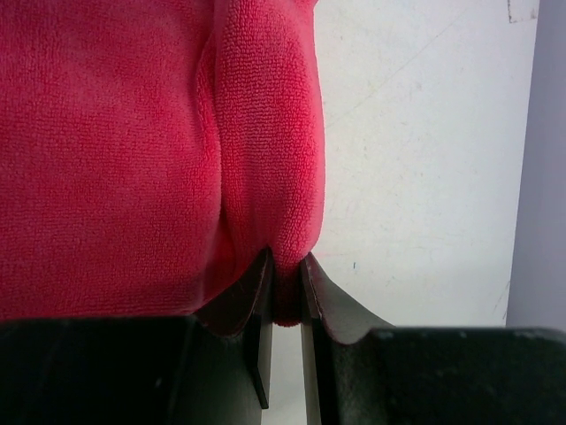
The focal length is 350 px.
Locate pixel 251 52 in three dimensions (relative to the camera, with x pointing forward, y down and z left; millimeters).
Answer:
(129, -62, 14)

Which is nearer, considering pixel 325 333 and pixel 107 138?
pixel 325 333

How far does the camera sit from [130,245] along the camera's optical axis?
132 mm

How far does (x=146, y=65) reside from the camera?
132 millimetres

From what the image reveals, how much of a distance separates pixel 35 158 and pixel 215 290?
8.2 cm

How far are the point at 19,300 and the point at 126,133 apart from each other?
0.220 ft

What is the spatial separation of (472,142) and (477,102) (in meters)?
0.040

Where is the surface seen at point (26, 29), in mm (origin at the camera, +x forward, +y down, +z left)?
(110, -60, 84)

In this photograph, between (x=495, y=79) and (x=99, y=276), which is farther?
(x=495, y=79)

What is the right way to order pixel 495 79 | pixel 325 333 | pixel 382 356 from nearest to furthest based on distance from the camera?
pixel 382 356 < pixel 325 333 < pixel 495 79

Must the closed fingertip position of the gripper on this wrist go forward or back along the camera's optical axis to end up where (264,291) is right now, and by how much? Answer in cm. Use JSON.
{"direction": "back", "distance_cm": 4.8}

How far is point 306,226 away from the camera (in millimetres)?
136

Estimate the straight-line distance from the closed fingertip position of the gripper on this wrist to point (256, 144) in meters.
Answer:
0.050

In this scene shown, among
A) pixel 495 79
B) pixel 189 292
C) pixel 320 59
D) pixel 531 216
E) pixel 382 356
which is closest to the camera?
pixel 382 356

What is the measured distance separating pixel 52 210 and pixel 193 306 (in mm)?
64

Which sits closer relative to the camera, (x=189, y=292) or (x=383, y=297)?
(x=189, y=292)

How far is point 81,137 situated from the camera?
0.389 ft

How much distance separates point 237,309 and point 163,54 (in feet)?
0.349

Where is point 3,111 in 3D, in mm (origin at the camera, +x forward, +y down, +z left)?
(106, -33, 88)

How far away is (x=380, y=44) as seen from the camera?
0.232m

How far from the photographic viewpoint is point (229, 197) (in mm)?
148

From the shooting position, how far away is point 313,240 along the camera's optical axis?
0.463 ft

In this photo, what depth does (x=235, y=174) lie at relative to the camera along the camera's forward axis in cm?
14.4

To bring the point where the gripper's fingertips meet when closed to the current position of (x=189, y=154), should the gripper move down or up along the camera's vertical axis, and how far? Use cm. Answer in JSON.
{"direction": "up", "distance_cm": 4.4}

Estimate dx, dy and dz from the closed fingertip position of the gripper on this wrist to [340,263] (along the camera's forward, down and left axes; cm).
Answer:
(7.3, 1.1, -3.3)

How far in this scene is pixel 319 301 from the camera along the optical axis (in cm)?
9.3
